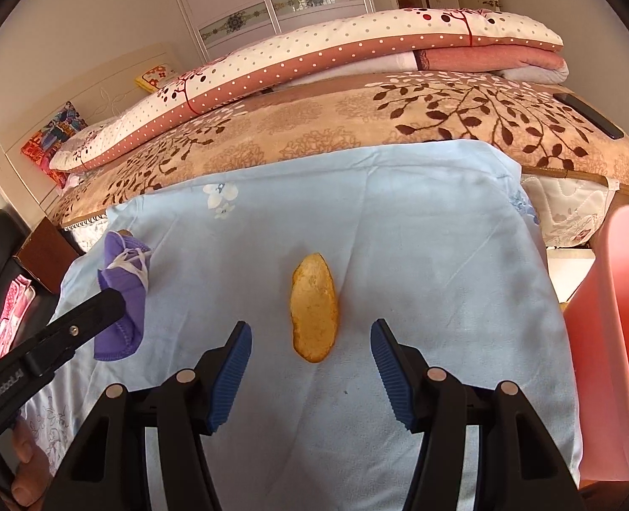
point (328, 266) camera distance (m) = 0.15
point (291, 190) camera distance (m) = 0.22
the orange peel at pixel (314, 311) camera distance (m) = 0.13
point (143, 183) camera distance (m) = 0.39
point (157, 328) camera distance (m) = 0.17
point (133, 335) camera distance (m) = 0.12
